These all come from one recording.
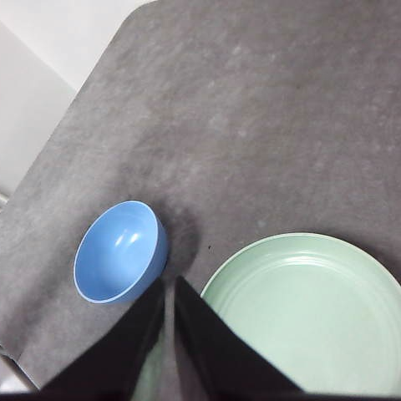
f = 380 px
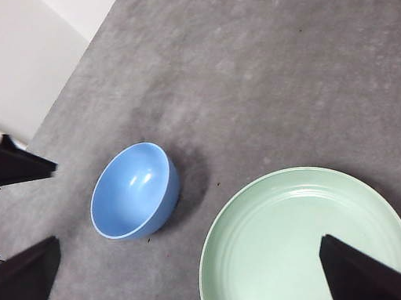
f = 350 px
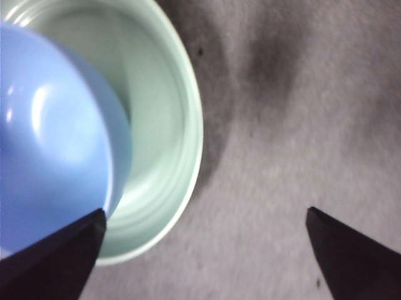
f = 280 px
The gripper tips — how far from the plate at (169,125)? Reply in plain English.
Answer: approx 3.4 inches
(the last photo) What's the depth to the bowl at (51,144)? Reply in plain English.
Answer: That's 8.5 inches.
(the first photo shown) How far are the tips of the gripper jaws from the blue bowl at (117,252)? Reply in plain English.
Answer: About 15.9 inches from the blue bowl at (117,252).
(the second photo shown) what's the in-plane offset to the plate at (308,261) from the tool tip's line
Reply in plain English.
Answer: Correction is 4.4 inches to the right and 5.5 inches down.
